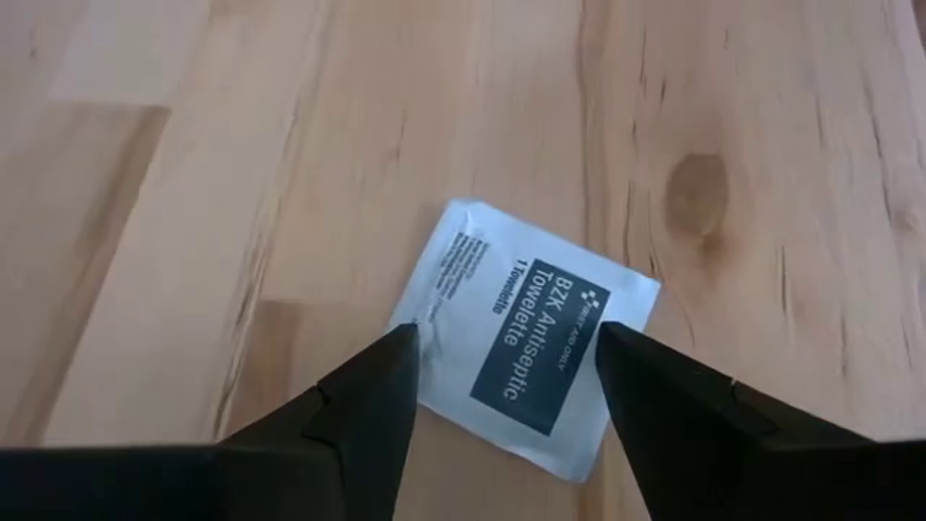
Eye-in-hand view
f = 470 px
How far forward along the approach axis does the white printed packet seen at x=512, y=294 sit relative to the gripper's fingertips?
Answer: about 0.7 centimetres
